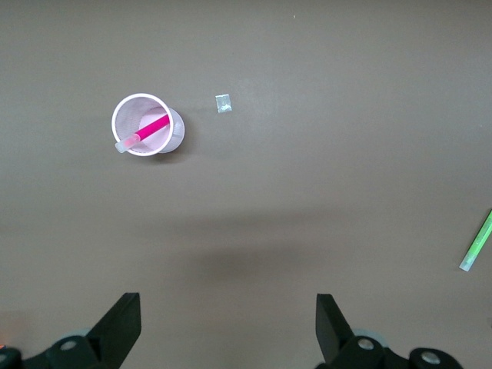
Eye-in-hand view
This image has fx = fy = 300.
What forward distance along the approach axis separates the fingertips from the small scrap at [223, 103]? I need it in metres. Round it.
0.37 metres.
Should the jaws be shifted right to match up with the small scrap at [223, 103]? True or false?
False.
